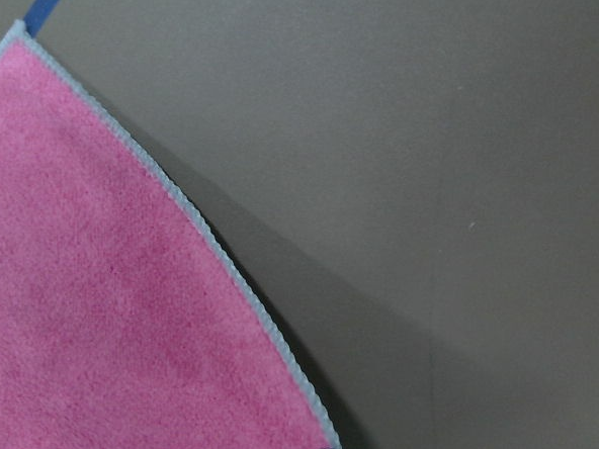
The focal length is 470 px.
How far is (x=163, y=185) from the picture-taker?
20.3cm

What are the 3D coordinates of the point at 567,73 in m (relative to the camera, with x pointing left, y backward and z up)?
(-0.097, -0.168, 0.055)

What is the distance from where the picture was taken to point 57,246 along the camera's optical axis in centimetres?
20.5

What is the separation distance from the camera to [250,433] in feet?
0.585

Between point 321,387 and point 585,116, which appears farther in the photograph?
point 321,387

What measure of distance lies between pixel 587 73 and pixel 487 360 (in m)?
0.112

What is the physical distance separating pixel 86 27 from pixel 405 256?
172 millimetres

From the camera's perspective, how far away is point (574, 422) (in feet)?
0.575

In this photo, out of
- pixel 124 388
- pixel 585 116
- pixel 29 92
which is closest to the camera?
pixel 585 116

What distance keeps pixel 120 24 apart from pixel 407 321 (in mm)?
177

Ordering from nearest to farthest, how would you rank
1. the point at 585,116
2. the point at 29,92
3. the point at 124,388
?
the point at 585,116
the point at 124,388
the point at 29,92

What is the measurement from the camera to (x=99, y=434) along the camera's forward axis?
0.633 ft

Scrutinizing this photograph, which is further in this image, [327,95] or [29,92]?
[29,92]

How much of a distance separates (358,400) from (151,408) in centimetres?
8.4

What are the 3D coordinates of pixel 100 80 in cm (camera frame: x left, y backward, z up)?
(8.9, -20.9, 6.5)

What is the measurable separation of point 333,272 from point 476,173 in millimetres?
67

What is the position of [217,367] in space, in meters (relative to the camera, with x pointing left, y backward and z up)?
(0.032, -0.184, -0.056)

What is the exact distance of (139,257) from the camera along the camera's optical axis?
19.5 centimetres

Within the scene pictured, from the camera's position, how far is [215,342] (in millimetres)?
185

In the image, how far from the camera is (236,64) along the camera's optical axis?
0.195 metres

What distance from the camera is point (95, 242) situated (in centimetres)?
20.0

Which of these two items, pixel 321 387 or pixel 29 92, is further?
pixel 29 92

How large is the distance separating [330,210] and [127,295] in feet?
0.299
